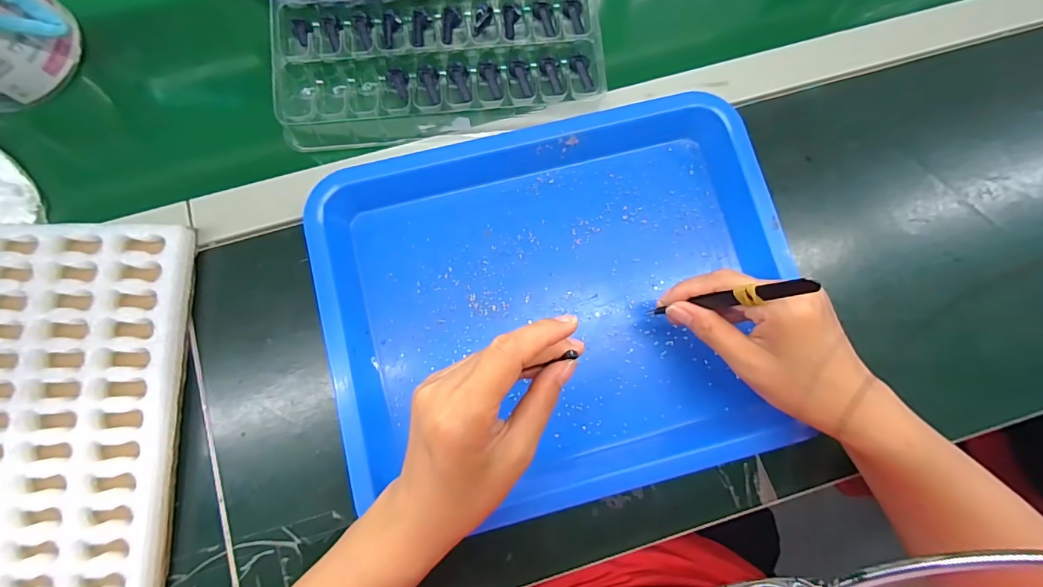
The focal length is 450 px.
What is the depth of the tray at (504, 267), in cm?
33.0
